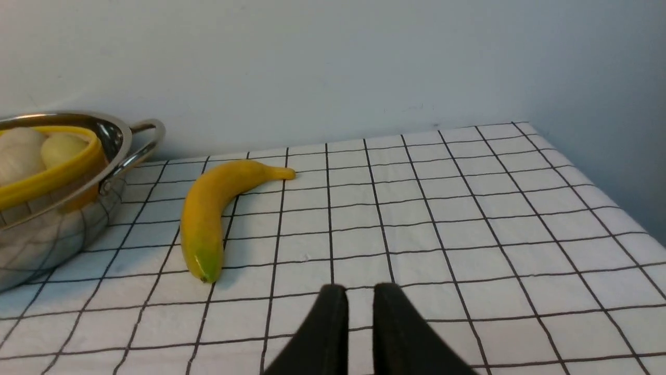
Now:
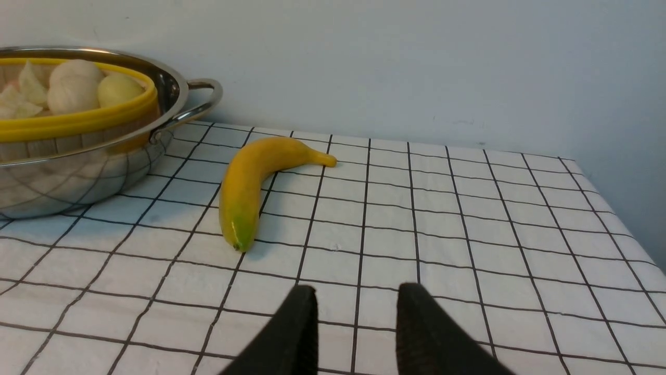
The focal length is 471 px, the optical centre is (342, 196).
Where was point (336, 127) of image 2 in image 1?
[290, 139]
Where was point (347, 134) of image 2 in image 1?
[303, 143]
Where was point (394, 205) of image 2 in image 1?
[358, 204]
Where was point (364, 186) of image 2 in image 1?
[326, 191]
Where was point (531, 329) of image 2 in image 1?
[506, 297]
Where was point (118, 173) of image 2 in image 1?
[76, 230]
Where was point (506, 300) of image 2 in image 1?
[478, 273]
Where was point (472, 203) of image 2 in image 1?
[433, 185]
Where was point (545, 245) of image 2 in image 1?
[509, 211]
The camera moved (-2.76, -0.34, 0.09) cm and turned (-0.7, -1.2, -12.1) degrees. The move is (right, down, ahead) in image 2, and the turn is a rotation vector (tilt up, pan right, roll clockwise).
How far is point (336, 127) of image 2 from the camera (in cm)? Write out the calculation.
Match in image 1: (290, 139)
Lens distortion: small
Without the rotation = (290, 139) rotated by (0.7, 1.2, 12.1) degrees = (314, 125)
Shift in x = 314 - 336 = -22 px
Pixels from centre = 314 - 342 = -28 px
Depth = (focal length * move right - pixels from centre * move ahead) / shift = (471 * (-2.76) - (-28) * 0.09) / (-22) = (-1299.96 - (-2.52)) / (-22) = -1297.44 / (-22) = 59.0 cm
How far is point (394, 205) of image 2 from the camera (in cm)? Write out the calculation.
Match in image 1: (358, 204)
Lens distortion: small
Without the rotation = (358, 204) rotated by (0.7, 1.2, 12.1) degrees = (366, 203)
Shift in x = 366 - 394 = -28 px
Pixels from centre = 366 - 342 = 24 px
Depth = (focal length * move right - pixels from centre * move ahead) / shift = (471 * (-2.76) - 24 * 0.09) / (-28) = (-1299.96 - 2.16) / (-28) = -1302.12 / (-28) = 46.5 cm
